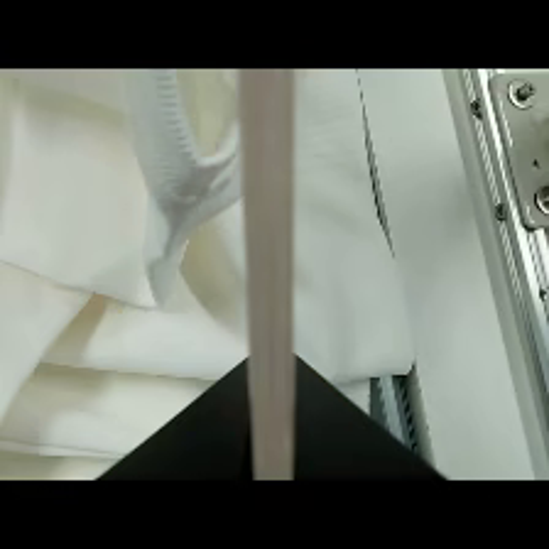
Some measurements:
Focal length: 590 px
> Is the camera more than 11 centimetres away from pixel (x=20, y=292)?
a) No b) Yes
b) Yes
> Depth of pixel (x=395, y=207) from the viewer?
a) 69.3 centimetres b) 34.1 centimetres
b) 34.1 centimetres
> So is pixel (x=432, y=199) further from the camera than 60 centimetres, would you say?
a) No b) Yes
a) No
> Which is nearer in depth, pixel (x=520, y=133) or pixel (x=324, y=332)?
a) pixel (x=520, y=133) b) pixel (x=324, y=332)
b) pixel (x=324, y=332)
